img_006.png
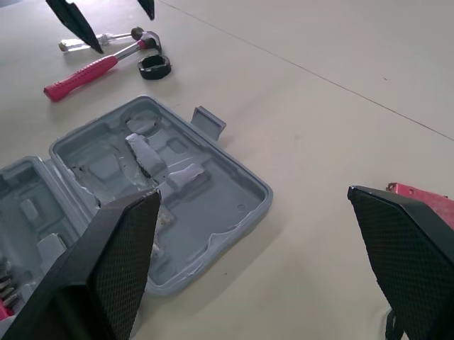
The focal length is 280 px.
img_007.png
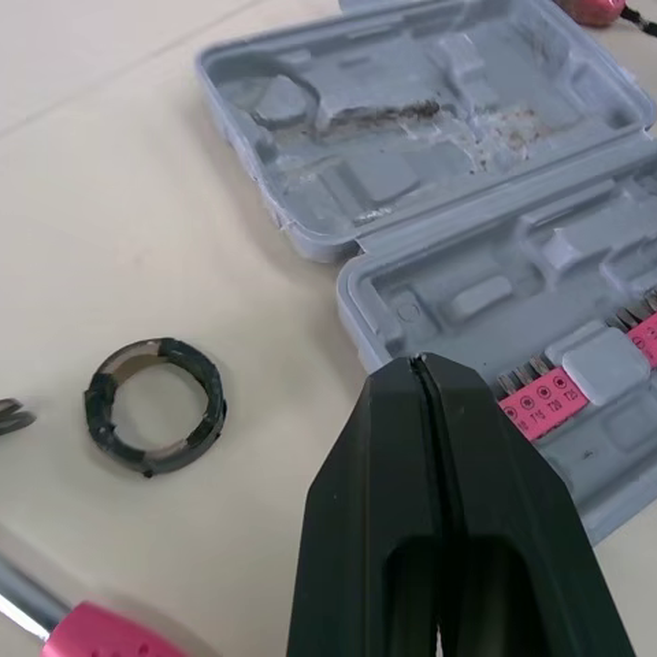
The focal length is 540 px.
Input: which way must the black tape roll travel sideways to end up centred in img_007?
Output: right
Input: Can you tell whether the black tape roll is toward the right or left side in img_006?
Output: left
